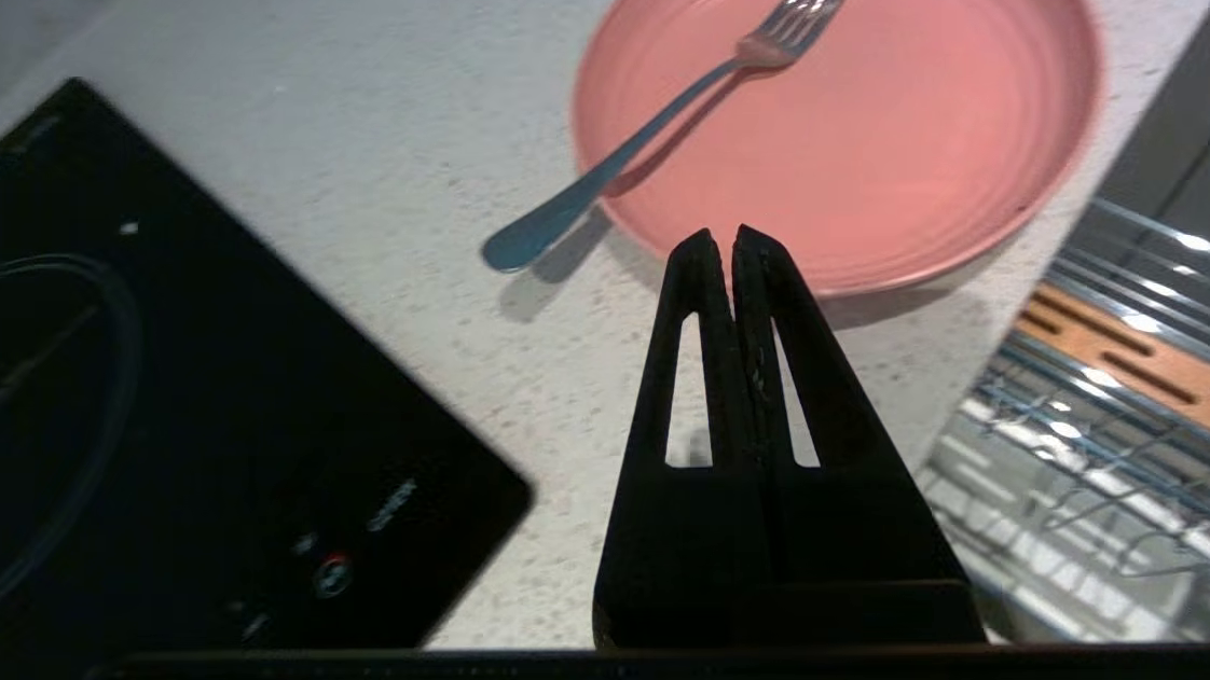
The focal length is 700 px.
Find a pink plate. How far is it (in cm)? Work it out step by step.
Position in the image: (888, 153)
Edge pixels: (574, 100), (1097, 100)
Apparent size = 1097 - 574 = 523 px
Real size ≈ 20.0 cm
Distance from the camera = focal length × real size / apparent size = 700 × 20.0 / 523 = 26.8 cm
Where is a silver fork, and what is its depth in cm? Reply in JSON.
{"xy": [782, 37], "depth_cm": 29.9}
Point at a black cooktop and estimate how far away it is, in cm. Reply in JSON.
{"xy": [236, 498], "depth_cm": 27.1}
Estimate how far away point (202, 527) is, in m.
0.269
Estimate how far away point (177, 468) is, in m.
0.283
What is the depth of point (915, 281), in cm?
23.0
